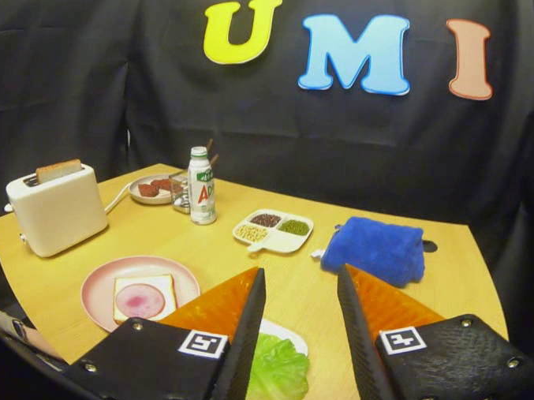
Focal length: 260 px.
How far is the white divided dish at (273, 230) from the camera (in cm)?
57.7
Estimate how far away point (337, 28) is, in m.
0.711
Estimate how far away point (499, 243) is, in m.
0.721
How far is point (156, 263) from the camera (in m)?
0.386
